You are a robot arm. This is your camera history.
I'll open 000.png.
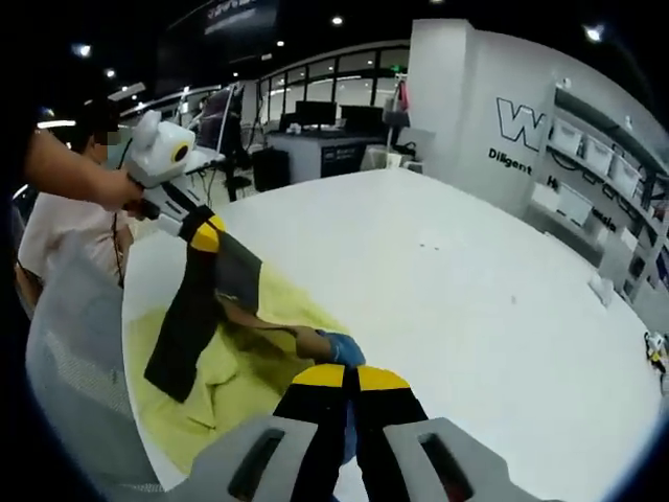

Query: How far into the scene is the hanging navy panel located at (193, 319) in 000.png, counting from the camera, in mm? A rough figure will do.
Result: Measured from the camera, the hanging navy panel located at (193, 319) in 000.png is 240 mm away.
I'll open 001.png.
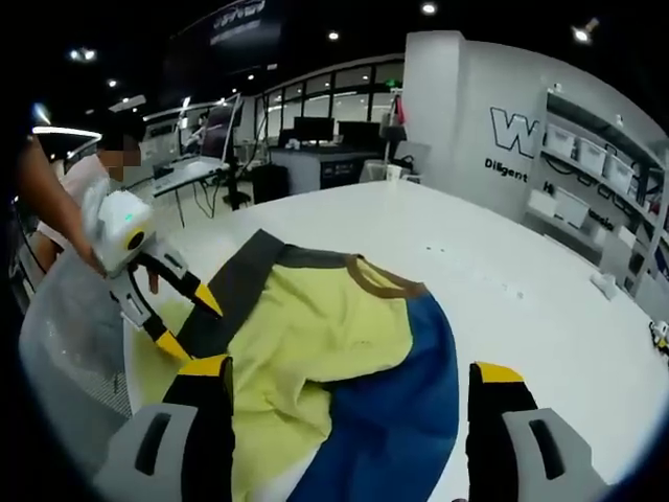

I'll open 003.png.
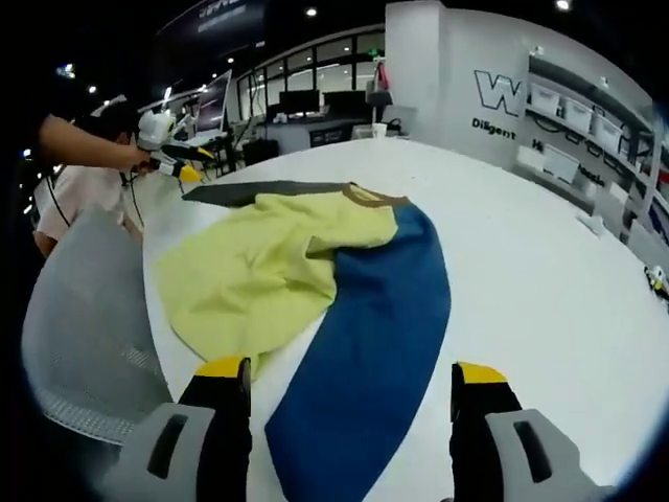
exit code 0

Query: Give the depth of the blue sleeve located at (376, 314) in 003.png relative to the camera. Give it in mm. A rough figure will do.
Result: From where the picture was taken, the blue sleeve located at (376, 314) in 003.png is about 208 mm away.
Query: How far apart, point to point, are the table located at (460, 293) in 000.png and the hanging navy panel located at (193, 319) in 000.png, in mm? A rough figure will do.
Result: The hanging navy panel located at (193, 319) in 000.png lies at a distance from the table located at (460, 293) in 000.png of about 419 mm.
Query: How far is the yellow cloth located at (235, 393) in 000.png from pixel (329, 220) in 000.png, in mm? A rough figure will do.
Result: A string stretched from the yellow cloth located at (235, 393) in 000.png to pixel (329, 220) in 000.png would measure 413 mm.
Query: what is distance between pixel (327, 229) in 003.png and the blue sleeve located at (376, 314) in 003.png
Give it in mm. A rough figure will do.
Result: As the crow flies, pixel (327, 229) in 003.png to the blue sleeve located at (376, 314) in 003.png is 159 mm.
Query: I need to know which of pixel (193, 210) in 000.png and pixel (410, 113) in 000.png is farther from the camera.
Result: Of pixel (193, 210) in 000.png and pixel (410, 113) in 000.png, the more remote from the camera is pixel (410, 113) in 000.png.
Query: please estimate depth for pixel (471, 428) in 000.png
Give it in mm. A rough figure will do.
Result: Measured from the camera, pixel (471, 428) in 000.png is 168 mm away.
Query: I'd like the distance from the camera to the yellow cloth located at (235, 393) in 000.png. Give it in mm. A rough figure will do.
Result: From the lens, the yellow cloth located at (235, 393) in 000.png is about 190 mm away.
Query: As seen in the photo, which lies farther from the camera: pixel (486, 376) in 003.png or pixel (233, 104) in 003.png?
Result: Given pixel (486, 376) in 003.png and pixel (233, 104) in 003.png, the farther one from the lens is pixel (233, 104) in 003.png.
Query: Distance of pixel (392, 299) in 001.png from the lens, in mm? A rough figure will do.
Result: Pixel (392, 299) in 001.png sits 312 mm from the camera.
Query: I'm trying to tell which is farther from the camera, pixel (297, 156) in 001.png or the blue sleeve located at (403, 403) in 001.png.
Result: Of pixel (297, 156) in 001.png and the blue sleeve located at (403, 403) in 001.png, the more distant from the viewpoint is pixel (297, 156) in 001.png.
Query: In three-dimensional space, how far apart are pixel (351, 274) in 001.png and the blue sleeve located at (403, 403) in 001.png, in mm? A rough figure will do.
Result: The direct distance between pixel (351, 274) in 001.png and the blue sleeve located at (403, 403) in 001.png works out to 219 mm.
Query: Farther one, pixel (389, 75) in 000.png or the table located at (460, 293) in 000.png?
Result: Between pixel (389, 75) in 000.png and the table located at (460, 293) in 000.png, the greater distance from the camera belongs to pixel (389, 75) in 000.png.
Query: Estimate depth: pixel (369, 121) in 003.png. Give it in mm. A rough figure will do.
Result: The depth of pixel (369, 121) in 003.png is 2310 mm.
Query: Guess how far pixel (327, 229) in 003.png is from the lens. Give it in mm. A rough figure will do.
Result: The photo places pixel (327, 229) in 003.png at a depth of 320 mm.
